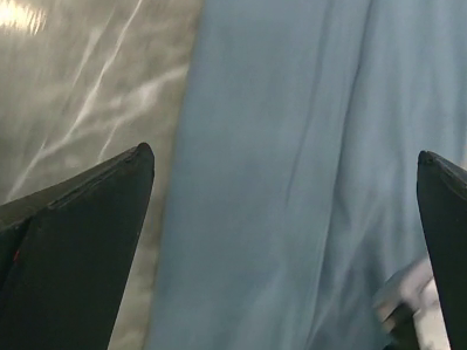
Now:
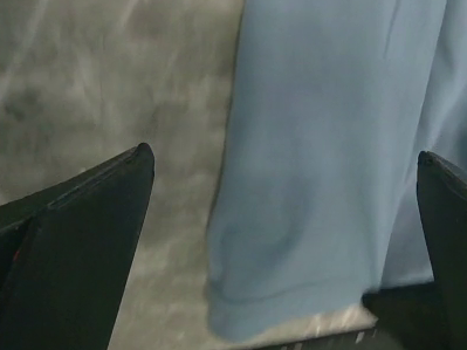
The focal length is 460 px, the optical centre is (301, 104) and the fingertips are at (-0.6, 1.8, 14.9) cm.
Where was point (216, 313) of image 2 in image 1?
out of view
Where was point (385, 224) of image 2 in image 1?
out of view
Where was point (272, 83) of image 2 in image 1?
[192, 247]
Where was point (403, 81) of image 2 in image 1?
[304, 234]
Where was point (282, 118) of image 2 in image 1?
[202, 275]
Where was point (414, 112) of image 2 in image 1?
[317, 263]
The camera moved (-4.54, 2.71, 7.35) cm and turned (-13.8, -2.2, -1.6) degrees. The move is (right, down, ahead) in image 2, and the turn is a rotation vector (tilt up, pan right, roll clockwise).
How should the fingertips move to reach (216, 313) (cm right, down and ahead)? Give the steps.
Match in image 1: out of view, so can't triangulate
Depth ≈ 26.8 cm
Right of the camera = (x - centre x) × depth / focal length = (216 - 301) × 26.8 / 460 = -5.0 cm
Down from the camera = (y - centre y) × depth / focal length = (313 - 104) × 26.8 / 460 = 12.2 cm
From the fingertips = (right, down, depth) - fingertips = (-5.0, 12.2, 26.8) - (-0.6, 1.8, 14.9) = (-4.4, 10.4, 11.9) cm
Between the fingers? no
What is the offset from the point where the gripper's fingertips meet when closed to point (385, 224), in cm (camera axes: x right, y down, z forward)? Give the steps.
Match in image 1: out of view, so can't triangulate
Depth ≈ 31.2 cm
Right of the camera = (x - centre x) × depth / focal length = (385 - 301) × 31.2 / 460 = 5.7 cm
Down from the camera = (y - centre y) × depth / focal length = (224 - 104) × 31.2 / 460 = 8.1 cm
From the fingertips = (right, down, depth) - fingertips = (5.7, 8.1, 31.2) - (-0.6, 1.8, 14.9) = (6.3, 6.3, 16.3) cm
Between the fingers? no
